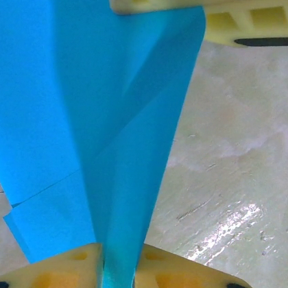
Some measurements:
In this image, the blue paper seen at (72, 114) sits on the gripper's left.
The axial distance from the jaws to the blue paper seen at (72, 114) is 1.5 inches.
In the end effector frame, the vertical misalignment between the approach axis and the blue paper seen at (72, 114) is 1.3 inches up.
